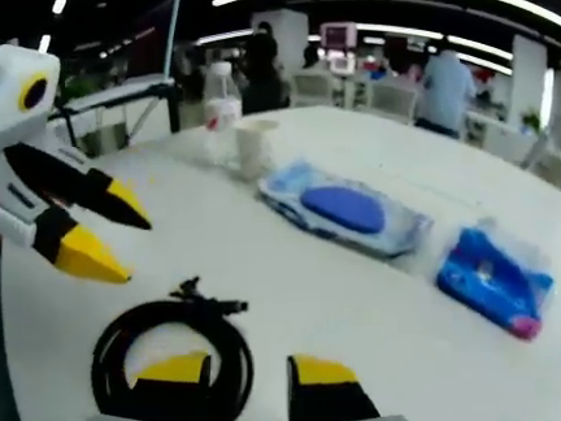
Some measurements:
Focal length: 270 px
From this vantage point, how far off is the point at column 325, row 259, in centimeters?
25.7cm, roughly.
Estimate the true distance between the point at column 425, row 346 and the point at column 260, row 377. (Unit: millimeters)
Approximately 125mm.
